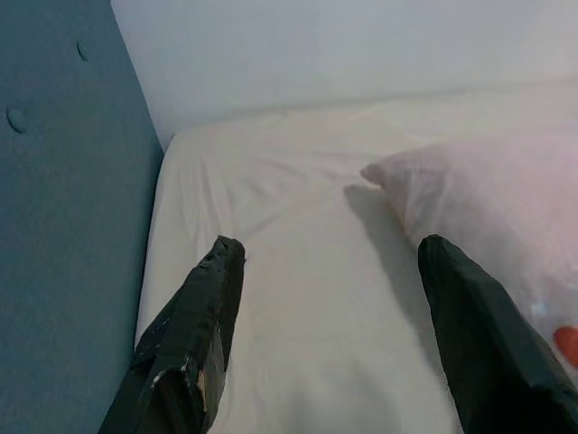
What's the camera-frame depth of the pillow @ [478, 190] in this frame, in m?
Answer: 0.422 m.
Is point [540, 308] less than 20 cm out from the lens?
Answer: Nope.
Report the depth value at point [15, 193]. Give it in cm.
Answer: 29.2 cm.
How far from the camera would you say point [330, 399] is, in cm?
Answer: 40.3 cm.
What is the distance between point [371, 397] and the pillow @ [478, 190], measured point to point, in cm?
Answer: 26.3 cm.
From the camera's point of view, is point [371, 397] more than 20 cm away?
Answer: Yep.
